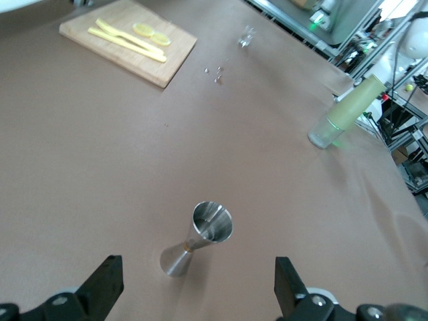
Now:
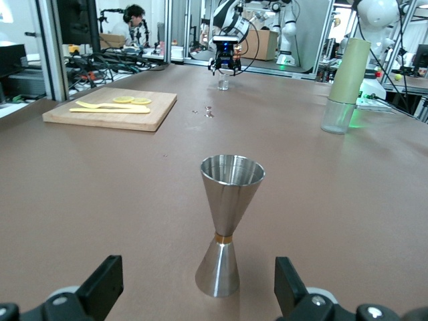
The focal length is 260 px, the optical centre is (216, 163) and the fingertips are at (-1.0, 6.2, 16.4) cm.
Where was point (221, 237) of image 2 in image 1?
[187, 247]
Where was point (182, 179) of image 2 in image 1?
[175, 160]
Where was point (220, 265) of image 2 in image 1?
[179, 260]
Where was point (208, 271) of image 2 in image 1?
[170, 260]
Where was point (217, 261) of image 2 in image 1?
[178, 258]
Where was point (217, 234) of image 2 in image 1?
[186, 244]
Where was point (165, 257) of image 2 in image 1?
[143, 235]
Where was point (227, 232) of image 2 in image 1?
[193, 247]
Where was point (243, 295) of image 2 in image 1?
[187, 279]
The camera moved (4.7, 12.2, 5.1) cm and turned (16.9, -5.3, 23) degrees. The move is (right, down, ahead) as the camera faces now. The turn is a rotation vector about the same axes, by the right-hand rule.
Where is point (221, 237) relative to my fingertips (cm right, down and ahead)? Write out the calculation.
In image 1: (187, 247)
Lens distortion: small
Corrected for the turn = (187, 247) rotated by (-16.9, 5.3, -23) degrees = (266, 342)
Disparity in y = 342 − 237 = 105 px
Pixels from centre = 342 − 163 = 179 px
Depth = (focal length × move down − pixels from centre × move ahead) ÷ disparity = (260 × 12.2 − 179 × 5.1) ÷ 105 = (3172 − 912.9) ÷ 105 = 2259.1 ÷ 105 = 21.5 cm
Right of the camera = (x − centre x) × depth ÷ focal length = (221 − 216) × 21.5 ÷ 260 = 0.4 cm
Down from the camera = (y − centre y) × depth ÷ focal length = (237 − 163) × 21.5 ÷ 260 = 6.1 cm
Offset = (right, down, depth) − fingertips = (0.4, 6.1, 21.5) − (-1.0, 6.2, 16.4) = (1.4, -0.1, 5.1) cm
Between the fingers? no
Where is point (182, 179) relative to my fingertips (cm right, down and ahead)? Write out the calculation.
In image 1: (175, 160)
Lens distortion: small
Corrected for the turn = (175, 160) rotated by (-16.9, 5.3, -23) degrees = (215, 249)
Disparity in y = 249 − 179 = 70 px
Pixels from centre = 249 − 163 = 86 px
Depth = (focal length × move down − pixels from centre × move ahead) ÷ disparity = (260 × 12.2 − 86 × 5.1) ÷ 70 = (3172 − 438.6) ÷ 70 = 2733.4 ÷ 70 = 39.0 cm
Right of the camera = (x − centre x) × depth ÷ focal length = (182 − 216) × 39.0 ÷ 260 = -5.1 cm
Down from the camera = (y − centre y) × depth ÷ focal length = (179 − 163) × 39.0 ÷ 260 = 2.4 cm
Offset = (right, down, depth) − fingertips = (-5.1, 2.4, 39.0) − (-1.0, 6.2, 16.4) = (-4.1, -3.8, 22.6) cm
Between the fingers? no
